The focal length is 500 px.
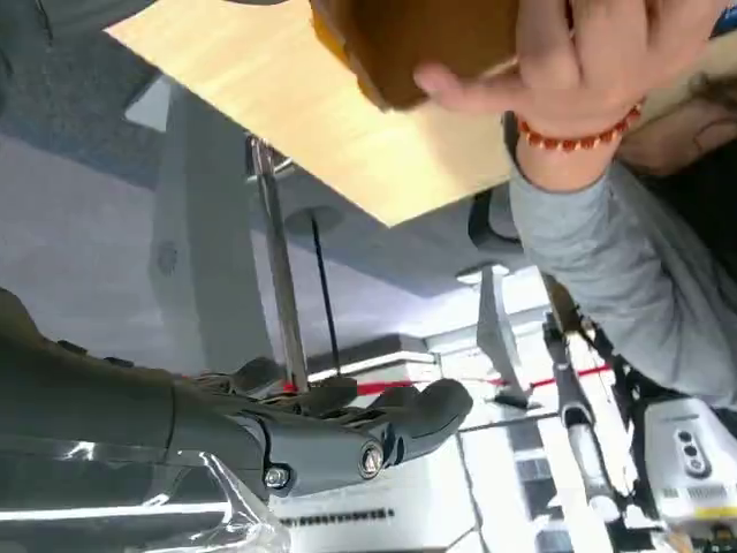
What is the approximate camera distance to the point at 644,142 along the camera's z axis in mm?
554

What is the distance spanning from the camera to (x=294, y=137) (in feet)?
1.411

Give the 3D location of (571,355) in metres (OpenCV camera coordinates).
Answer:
(0.743, 0.291, 1.909)

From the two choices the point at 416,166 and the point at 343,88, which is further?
the point at 416,166

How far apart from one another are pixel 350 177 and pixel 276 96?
15.5 centimetres

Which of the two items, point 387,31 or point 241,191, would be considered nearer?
point 387,31

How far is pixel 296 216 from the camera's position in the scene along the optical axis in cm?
216.0

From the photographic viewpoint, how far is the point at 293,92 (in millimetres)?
375

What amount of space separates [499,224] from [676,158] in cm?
46.6

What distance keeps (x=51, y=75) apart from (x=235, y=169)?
0.502m

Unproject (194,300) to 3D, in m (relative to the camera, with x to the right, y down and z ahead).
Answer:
(-0.394, 0.053, 1.091)

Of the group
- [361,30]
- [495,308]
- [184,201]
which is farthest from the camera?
[495,308]

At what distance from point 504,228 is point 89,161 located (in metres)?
1.272

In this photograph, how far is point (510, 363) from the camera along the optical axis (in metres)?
3.297

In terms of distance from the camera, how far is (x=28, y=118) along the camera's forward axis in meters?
1.267

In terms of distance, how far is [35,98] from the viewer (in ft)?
3.966

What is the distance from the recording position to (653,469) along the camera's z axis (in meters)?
1.575

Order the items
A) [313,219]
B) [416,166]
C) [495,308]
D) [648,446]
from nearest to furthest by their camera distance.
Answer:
[416,166] → [648,446] → [313,219] → [495,308]

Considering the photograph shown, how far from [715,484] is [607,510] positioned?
32.2 cm

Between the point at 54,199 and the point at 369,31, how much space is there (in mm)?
1807

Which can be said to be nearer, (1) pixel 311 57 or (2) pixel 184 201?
(1) pixel 311 57

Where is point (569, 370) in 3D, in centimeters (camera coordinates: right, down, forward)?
(71.9, 33.9, 186.7)

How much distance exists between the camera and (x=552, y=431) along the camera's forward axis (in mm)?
4543
